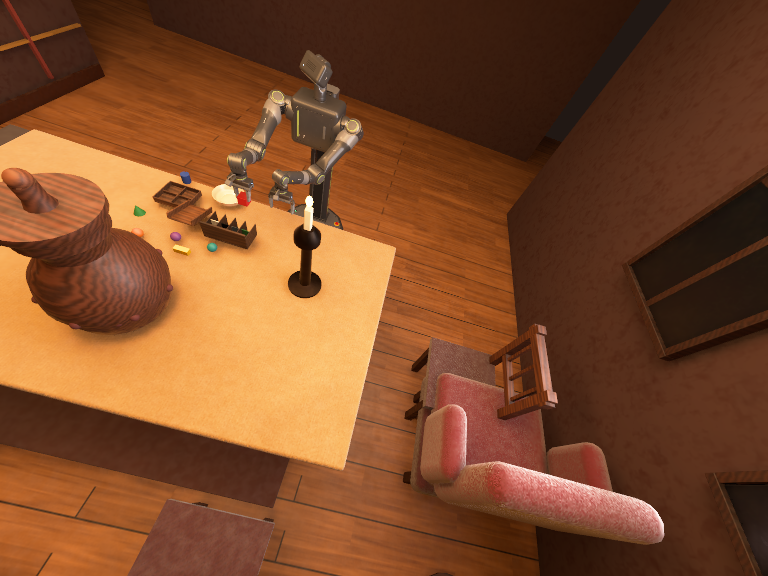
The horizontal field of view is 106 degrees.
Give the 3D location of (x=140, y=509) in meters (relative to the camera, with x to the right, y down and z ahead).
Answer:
(-1.254, 1.141, 1.510)

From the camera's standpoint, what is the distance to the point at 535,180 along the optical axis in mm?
3349

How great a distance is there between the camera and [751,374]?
3.768ft

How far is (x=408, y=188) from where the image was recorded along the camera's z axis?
3616 mm

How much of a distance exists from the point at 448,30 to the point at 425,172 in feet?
5.776

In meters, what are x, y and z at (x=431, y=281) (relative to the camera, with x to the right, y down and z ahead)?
(0.464, -0.064, 2.866)

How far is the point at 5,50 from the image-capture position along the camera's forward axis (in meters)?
2.553

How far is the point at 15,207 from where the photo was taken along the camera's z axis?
33.78 inches

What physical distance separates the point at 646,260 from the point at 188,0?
19.904 ft

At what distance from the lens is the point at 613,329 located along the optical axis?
5.897 ft

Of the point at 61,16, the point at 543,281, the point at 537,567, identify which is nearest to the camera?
the point at 537,567

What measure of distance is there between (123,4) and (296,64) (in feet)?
9.156

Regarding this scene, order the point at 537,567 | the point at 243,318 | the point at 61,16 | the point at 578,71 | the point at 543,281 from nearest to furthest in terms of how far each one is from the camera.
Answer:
the point at 243,318 → the point at 537,567 → the point at 543,281 → the point at 61,16 → the point at 578,71

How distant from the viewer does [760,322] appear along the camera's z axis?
43.93 inches

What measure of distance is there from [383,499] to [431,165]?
3.794 m

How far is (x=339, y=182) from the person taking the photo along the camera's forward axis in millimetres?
3353

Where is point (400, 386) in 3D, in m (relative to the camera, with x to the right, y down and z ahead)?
(0.124, 0.742, 2.207)

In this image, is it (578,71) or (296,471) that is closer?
(296,471)

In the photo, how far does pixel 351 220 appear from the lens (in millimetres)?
3060

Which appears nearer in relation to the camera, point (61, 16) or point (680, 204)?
point (680, 204)

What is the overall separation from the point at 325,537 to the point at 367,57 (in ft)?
17.202

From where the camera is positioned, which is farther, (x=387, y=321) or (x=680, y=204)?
(x=387, y=321)

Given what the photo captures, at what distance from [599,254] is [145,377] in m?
2.729
